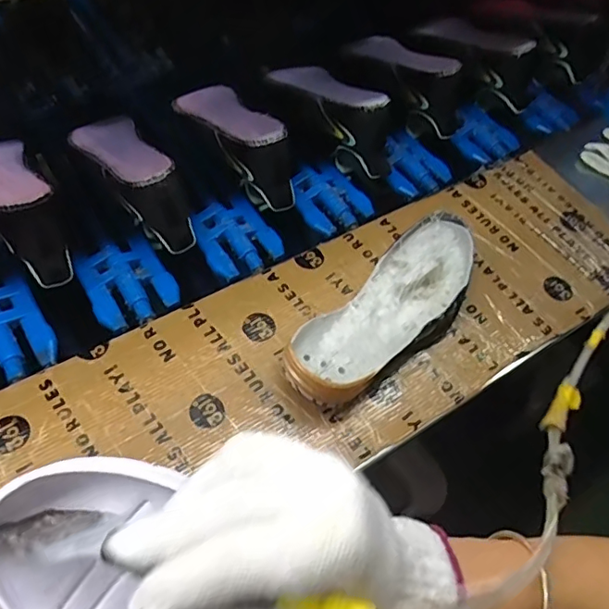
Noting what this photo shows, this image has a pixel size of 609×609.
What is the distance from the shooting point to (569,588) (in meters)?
0.30

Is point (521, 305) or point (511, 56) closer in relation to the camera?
point (521, 305)

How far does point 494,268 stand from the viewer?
2.054 feet

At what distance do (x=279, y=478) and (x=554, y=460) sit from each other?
0.25 m

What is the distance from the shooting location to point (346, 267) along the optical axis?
60.4cm

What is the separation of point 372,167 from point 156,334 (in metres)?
0.36

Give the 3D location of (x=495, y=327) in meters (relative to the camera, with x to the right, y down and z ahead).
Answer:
(0.209, 0.025, 0.586)

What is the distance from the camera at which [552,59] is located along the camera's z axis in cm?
87.7

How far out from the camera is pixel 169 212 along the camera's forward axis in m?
0.57

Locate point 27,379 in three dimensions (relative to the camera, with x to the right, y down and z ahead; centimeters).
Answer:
(-25.7, 7.0, 49.7)

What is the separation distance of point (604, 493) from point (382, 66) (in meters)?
0.83

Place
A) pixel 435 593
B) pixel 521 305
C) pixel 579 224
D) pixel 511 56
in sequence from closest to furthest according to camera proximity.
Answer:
pixel 435 593
pixel 521 305
pixel 579 224
pixel 511 56

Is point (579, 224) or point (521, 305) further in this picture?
point (579, 224)

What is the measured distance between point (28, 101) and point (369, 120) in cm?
47.4

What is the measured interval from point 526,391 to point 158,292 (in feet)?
2.50

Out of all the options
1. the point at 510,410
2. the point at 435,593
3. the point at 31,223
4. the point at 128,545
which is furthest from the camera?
the point at 510,410

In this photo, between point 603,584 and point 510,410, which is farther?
point 510,410

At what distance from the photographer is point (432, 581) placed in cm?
25.7

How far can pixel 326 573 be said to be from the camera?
201 millimetres

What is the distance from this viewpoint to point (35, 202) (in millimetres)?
510

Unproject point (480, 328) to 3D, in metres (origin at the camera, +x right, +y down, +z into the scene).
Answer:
(0.192, 0.026, 0.582)

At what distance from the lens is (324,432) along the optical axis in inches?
19.72

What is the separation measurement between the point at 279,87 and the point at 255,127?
160mm
